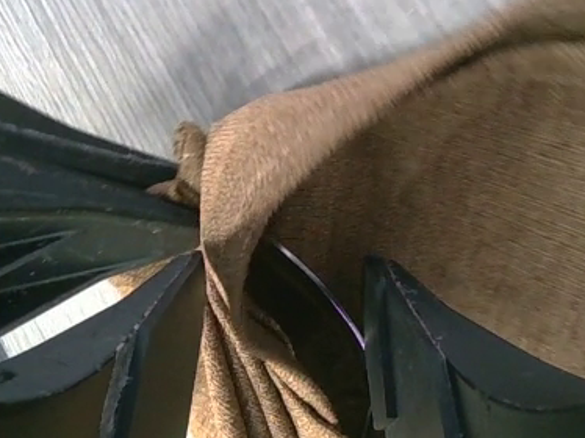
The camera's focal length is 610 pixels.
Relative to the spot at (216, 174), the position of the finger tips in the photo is lower.
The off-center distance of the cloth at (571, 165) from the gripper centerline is 5.7 centimeters right.
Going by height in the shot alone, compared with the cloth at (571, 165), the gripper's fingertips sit lower.
